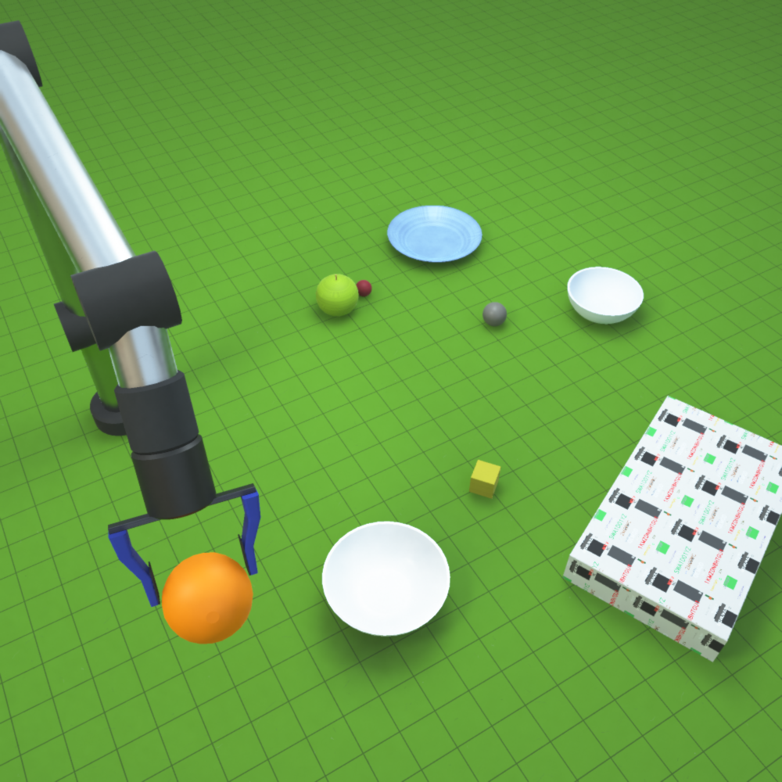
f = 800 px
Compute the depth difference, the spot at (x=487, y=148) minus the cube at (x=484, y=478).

about 0.64 m

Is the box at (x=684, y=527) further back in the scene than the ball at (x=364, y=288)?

no

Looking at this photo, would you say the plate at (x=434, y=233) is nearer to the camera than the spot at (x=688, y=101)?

yes

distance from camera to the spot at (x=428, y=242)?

about 1.47 m

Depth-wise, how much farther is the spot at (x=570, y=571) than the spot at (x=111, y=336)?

about 0.33 m

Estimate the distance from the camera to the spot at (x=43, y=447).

about 1.14 m

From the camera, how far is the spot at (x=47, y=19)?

about 2.14 m

